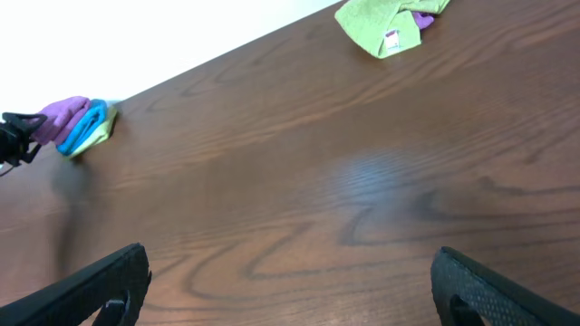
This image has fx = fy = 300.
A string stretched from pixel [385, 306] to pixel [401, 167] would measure 171 mm.
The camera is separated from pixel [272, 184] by 452 mm.
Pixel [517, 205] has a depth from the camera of 307 mm.
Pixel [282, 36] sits 686 mm from the camera.
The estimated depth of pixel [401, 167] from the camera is 383 mm.
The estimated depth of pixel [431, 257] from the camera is 311 mm.
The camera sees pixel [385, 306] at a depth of 303 mm.
